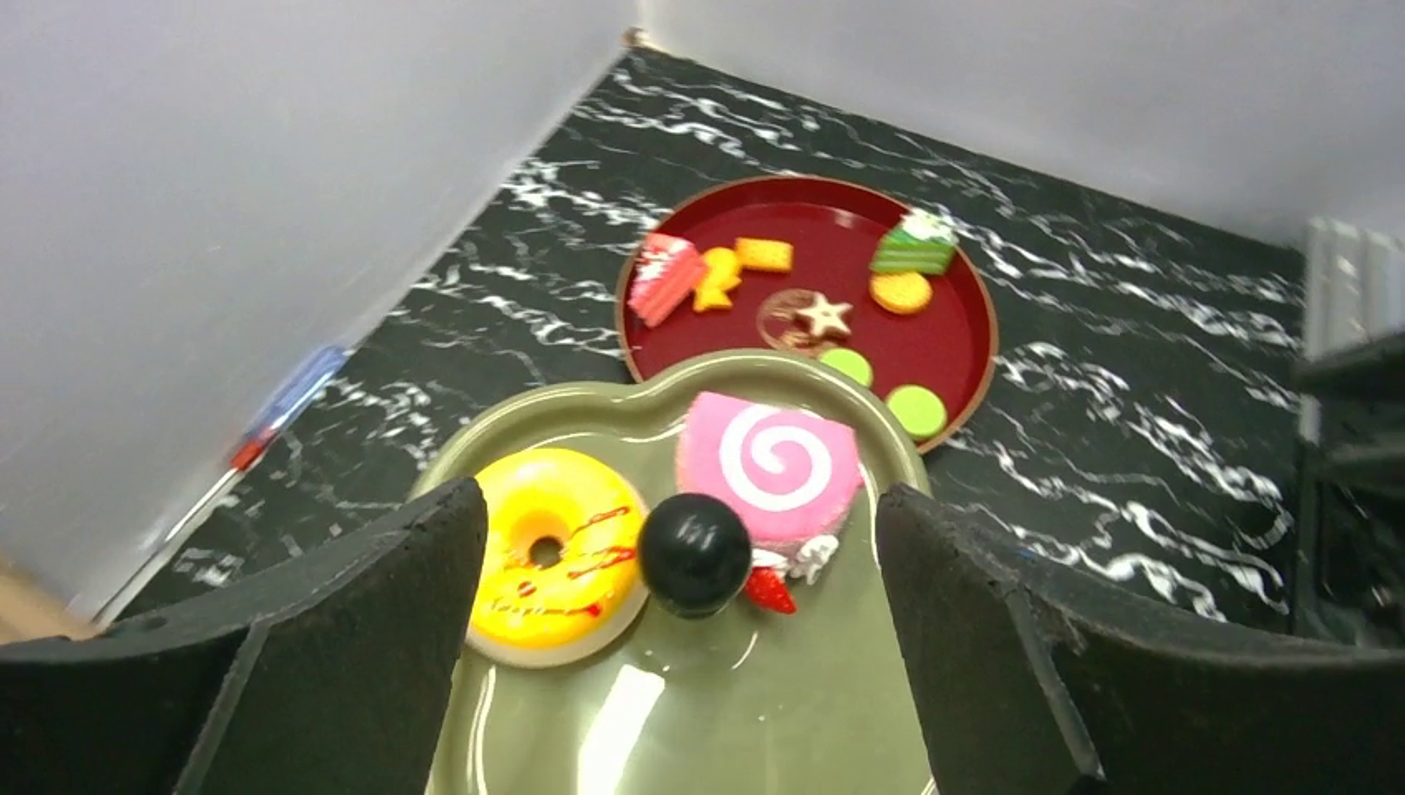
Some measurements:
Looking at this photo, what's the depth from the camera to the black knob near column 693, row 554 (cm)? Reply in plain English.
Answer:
The camera is separated from the black knob near column 693, row 554 by 19.3 cm.
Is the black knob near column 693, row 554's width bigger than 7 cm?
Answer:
No.
